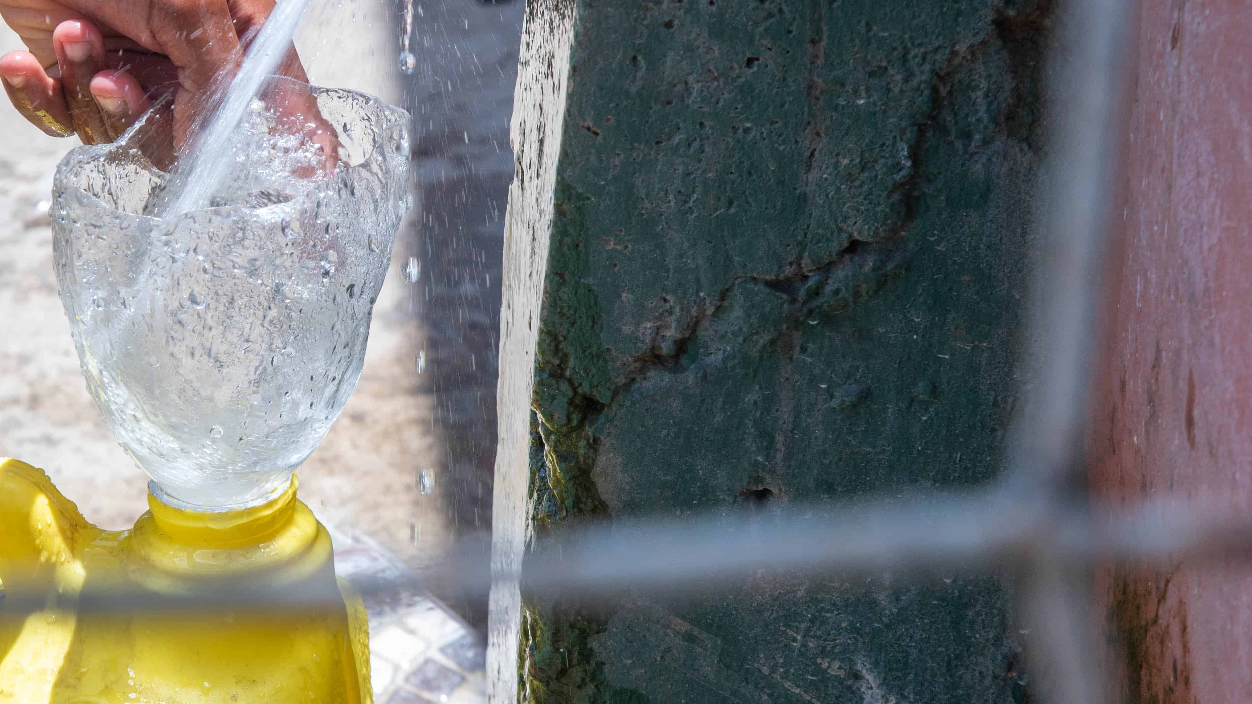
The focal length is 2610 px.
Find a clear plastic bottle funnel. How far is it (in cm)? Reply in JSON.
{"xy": [230, 289], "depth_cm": 95.5}
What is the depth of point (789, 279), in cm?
89.3
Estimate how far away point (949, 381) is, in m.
0.90
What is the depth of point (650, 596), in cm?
93.9
